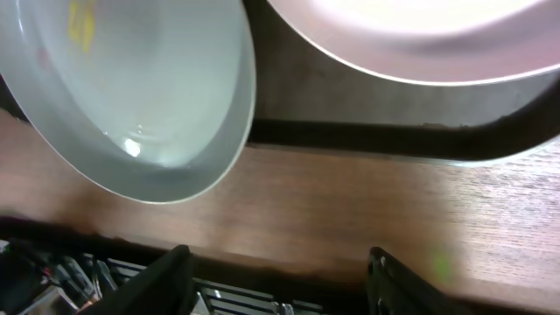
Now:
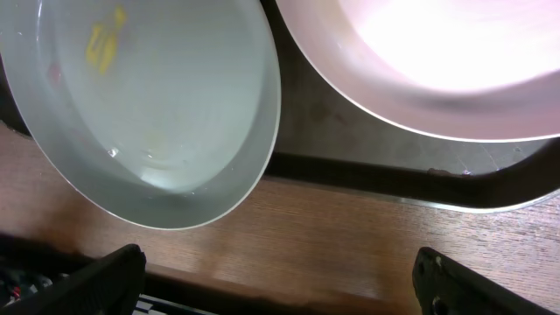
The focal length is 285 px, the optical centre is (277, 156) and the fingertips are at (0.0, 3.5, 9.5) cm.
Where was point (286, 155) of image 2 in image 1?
[274, 122]
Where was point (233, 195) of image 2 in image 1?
[220, 165]
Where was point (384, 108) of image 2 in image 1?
[367, 59]
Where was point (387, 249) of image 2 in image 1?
[386, 213]
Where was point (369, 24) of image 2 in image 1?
out of view
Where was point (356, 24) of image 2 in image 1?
out of view
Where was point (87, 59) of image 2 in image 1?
[70, 37]
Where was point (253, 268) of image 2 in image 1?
[257, 239]
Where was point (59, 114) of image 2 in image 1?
[52, 98]
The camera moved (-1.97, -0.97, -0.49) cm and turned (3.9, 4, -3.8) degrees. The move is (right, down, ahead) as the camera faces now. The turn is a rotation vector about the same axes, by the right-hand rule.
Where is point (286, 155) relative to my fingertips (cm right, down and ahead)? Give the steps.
In image 1: (274, 122)
Lens distortion: small
Without the rotation = (274, 122) rotated by (-3.9, -4, 3.8) degrees = (256, 141)
Shift in x = 256 - 286 = -30 px
Pixels from centre = 256 - 277 = -21 px
Depth = (focal length · move right - pixels from centre · move ahead) / shift = (285 · (-1.97) - (-21) · (-0.49)) / (-30) = (-561.45 - 10.29) / (-30) = -571.74 / (-30) = 19.1 cm
Right of the camera = (x - centre x) · depth / focal length = (286 - 277) · 19.1 / 285 = 0.6 cm
Down from the camera = (y - centre y) · depth / focal length = (155 - 156) · 19.1 / 285 = -0.1 cm
From the fingertips = (right, down, depth) - fingertips = (0.6, -0.1, 19.1) - (0.0, 3.5, 9.5) = (0.6, -3.6, 9.6) cm
Between the fingers? no
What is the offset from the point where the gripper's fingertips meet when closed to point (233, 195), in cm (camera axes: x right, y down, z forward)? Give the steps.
In image 1: (220, 165)
Lens distortion: small
Without the rotation = (220, 165) rotated by (-3.9, -4, 3.8) degrees = (198, 180)
Shift in x = 198 - 233 = -35 px
Pixels from centre = 198 - 277 = -79 px
Depth = (focal length · move right - pixels from centre · move ahead) / shift = (285 · (-1.97) - (-79) · (-0.49)) / (-35) = (-561.45 - 38.71) / (-35) = -600.16 / (-35) = 17.1 cm
Right of the camera = (x - centre x) · depth / focal length = (233 - 277) · 17.1 / 285 = -2.6 cm
Down from the camera = (y - centre y) · depth / focal length = (195 - 156) · 17.1 / 285 = 2.3 cm
From the fingertips = (right, down, depth) - fingertips = (-2.6, 2.3, 17.1) - (0.0, 3.5, 9.5) = (-2.6, -1.2, 7.6) cm
Between the fingers? no
